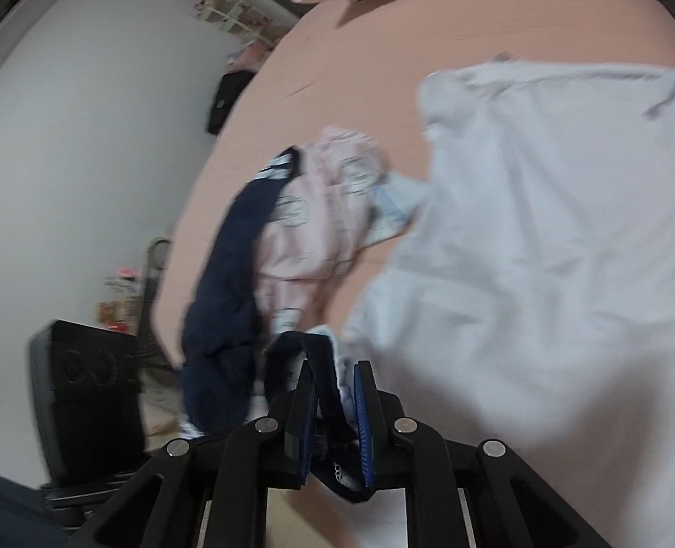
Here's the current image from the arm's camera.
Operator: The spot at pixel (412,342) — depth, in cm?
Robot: 16.8 centimeters.
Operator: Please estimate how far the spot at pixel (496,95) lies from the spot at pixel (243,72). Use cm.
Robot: 218.7 centimeters.
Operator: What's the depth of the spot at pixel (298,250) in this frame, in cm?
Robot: 25.5 centimeters.
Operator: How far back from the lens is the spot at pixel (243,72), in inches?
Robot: 66.4 inches.
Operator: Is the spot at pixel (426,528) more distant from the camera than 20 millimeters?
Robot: Yes.
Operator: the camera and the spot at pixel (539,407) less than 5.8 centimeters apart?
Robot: No.
